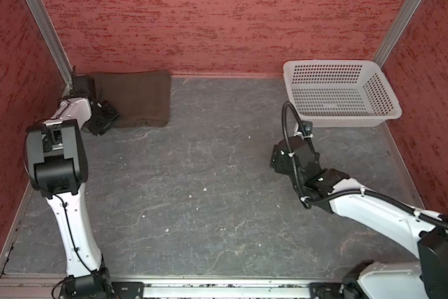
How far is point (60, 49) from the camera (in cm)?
116.1
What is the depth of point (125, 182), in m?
0.95
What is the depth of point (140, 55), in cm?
119.9
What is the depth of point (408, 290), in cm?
53.6
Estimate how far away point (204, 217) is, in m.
0.89
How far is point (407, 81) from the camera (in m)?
1.05
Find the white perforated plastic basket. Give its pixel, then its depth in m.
(351, 93), 1.179 m
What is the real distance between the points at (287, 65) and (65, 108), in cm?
77.2
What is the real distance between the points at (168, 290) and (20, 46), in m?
0.81
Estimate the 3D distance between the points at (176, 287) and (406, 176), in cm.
80.4
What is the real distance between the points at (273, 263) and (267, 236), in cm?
7.0
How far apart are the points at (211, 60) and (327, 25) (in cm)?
43.2
